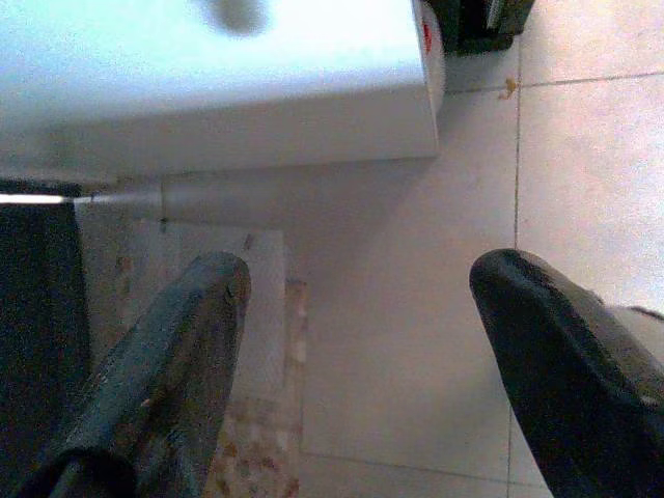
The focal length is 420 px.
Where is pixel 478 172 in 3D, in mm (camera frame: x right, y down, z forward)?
(186, -98, 549)

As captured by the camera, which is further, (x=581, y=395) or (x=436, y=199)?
(x=436, y=199)

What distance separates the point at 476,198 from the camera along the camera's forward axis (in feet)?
1.81

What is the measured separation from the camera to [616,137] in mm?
517

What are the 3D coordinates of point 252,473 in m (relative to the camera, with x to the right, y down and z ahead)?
(-0.139, 0.377, 0.703)

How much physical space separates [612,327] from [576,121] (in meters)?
0.55

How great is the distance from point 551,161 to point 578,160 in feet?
0.10

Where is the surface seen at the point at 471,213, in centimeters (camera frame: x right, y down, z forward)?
(17.8, -4.6, 55.4)

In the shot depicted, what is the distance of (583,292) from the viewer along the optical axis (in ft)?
0.25

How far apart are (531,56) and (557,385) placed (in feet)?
1.88

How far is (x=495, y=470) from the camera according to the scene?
0.58 m

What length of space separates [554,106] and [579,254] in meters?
0.19

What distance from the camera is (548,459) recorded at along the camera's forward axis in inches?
2.89

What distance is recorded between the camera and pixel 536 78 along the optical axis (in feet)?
1.74

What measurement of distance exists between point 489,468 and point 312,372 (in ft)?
0.93

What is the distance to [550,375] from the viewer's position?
0.233 feet

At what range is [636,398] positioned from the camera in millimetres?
56

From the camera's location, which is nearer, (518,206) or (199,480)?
(199,480)

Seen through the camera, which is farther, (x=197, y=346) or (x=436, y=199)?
(x=436, y=199)

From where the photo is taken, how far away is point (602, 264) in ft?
1.71
